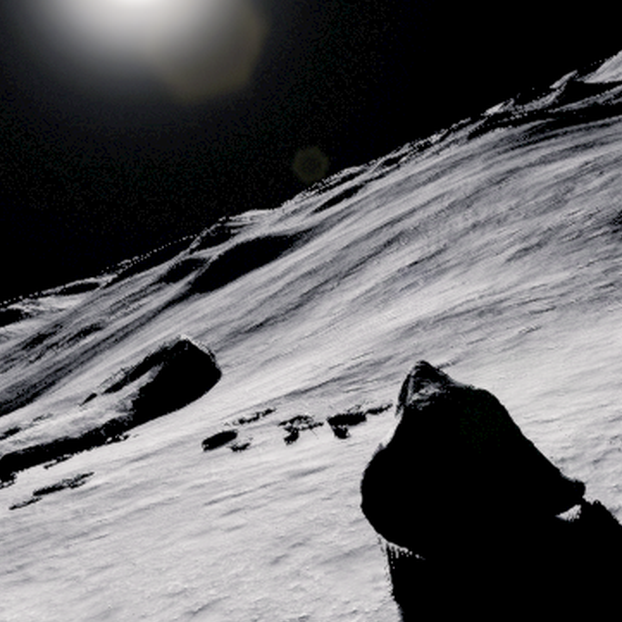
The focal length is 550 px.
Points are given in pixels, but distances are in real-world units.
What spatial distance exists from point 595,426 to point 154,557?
31.3 ft

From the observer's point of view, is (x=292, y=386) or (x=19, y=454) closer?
(x=292, y=386)

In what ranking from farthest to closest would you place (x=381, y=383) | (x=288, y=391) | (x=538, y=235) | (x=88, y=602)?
(x=538, y=235) → (x=288, y=391) → (x=381, y=383) → (x=88, y=602)

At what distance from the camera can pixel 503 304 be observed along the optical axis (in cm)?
2976

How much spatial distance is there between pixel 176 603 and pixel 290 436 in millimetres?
8801

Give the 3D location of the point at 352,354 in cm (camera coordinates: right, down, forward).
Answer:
(247, 224, 3194)

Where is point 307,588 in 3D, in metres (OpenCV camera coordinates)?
(0.01, 4.09, 9.20)

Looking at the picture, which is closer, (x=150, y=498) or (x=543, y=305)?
(x=150, y=498)

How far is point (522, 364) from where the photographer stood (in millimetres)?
19706

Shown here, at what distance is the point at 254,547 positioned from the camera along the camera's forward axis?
11.3 m

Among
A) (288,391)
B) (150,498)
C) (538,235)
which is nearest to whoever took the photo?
(150,498)

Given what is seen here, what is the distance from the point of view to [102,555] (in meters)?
13.6

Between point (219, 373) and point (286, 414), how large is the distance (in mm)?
33628

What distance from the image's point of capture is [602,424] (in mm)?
11906

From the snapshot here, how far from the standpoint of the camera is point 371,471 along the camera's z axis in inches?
338

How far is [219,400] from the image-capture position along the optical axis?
36931 millimetres

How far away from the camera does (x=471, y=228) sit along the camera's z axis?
61.4 meters

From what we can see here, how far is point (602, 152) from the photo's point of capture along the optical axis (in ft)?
241

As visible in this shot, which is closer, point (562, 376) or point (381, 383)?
point (562, 376)

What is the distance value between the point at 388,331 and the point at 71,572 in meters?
23.7

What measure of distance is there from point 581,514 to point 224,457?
42.6ft

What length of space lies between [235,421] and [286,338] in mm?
33177

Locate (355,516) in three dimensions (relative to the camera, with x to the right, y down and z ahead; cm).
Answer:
(90, 372, 1105)
